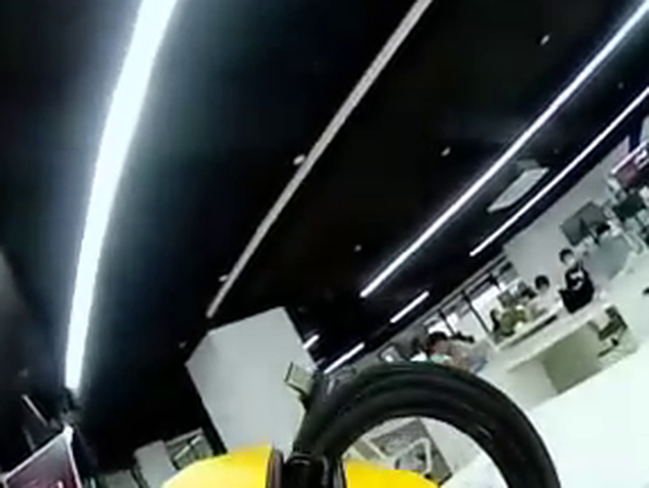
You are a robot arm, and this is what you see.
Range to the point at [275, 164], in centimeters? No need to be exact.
342cm
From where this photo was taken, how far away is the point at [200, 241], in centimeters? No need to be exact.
373cm
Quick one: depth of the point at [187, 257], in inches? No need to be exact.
150in
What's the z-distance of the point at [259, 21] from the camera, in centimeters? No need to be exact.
236cm
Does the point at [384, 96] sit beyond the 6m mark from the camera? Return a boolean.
false
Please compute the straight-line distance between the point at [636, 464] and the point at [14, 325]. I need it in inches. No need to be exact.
39in
